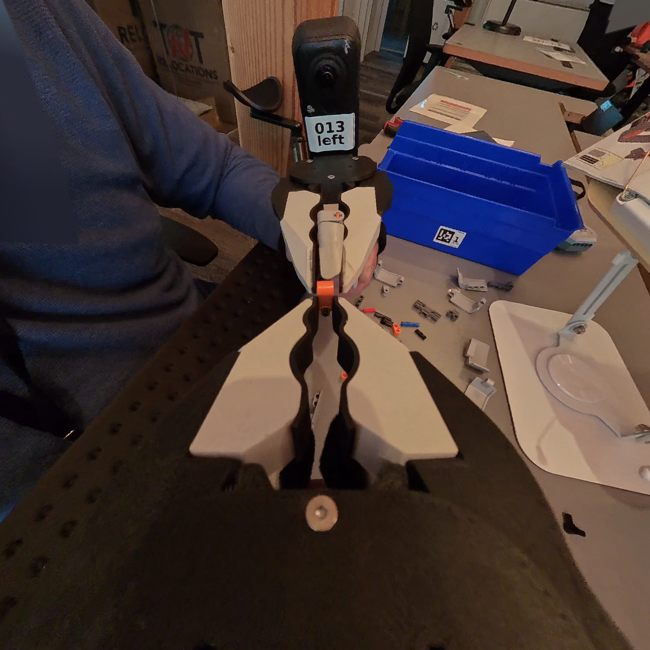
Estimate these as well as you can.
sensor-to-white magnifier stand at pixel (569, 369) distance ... 13.0 inches
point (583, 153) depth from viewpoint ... 12.4 inches
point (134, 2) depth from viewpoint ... 79.4 inches
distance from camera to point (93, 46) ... 9.6 inches
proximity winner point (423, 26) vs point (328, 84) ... point (328, 84)
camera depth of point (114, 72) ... 10.3 inches
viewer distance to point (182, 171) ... 13.5 inches
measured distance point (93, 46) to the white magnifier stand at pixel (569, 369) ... 23.4 inches
